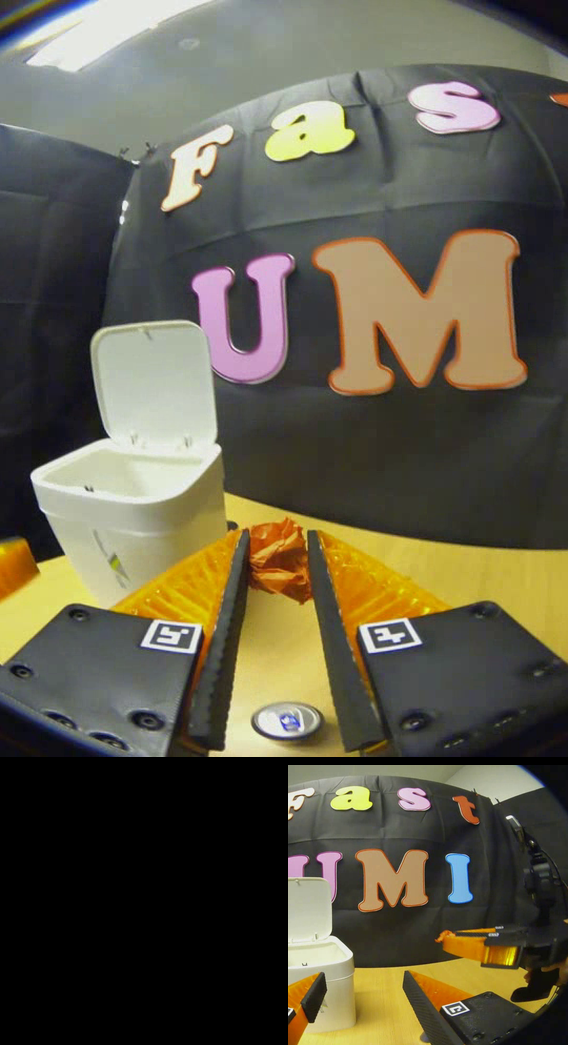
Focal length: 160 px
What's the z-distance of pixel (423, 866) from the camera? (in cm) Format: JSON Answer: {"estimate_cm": 68.0}
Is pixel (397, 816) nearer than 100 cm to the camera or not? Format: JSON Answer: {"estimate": true}
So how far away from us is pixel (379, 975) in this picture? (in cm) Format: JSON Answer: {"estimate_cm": 59.3}
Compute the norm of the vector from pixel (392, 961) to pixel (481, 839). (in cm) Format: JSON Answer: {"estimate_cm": 88.5}
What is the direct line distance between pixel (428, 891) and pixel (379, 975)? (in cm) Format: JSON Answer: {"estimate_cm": 48.2}
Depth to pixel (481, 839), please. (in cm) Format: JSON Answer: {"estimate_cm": 77.7}
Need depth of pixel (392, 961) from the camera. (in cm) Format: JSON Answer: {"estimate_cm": 71.1}
